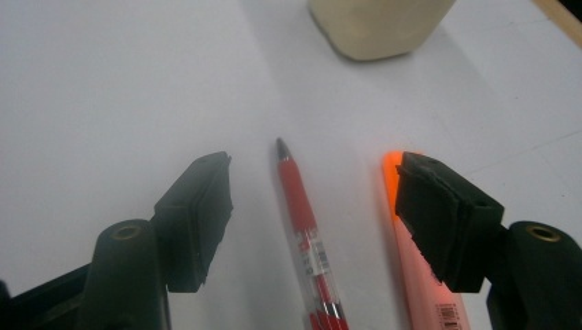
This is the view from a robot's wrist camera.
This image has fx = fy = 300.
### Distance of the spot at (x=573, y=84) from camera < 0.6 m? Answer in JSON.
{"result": true}

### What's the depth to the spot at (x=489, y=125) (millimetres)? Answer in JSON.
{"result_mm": 221}

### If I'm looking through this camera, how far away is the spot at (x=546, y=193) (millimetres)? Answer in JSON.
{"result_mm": 203}

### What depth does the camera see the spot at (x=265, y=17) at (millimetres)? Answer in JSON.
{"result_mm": 226}

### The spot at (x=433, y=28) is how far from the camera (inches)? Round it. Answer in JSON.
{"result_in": 8}

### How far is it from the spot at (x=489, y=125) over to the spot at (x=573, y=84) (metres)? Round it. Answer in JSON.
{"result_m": 0.13}

